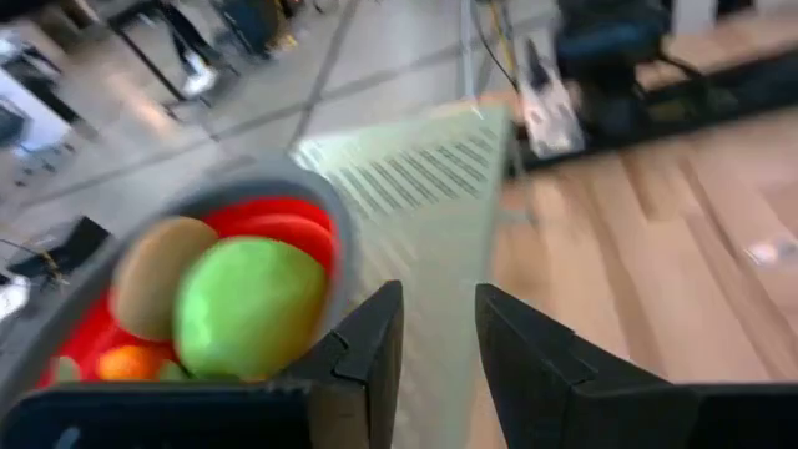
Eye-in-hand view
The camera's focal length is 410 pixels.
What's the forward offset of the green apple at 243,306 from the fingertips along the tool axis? Close to 6 centimeters.
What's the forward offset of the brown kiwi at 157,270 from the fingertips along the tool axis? Close to 10 centimeters.
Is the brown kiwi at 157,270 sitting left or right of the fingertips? Left, judging by the image.
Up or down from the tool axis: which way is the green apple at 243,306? Go down.
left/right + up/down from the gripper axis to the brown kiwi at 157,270 It's 14 centimeters left and 4 centimeters down.
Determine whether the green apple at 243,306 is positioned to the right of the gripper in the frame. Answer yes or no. No
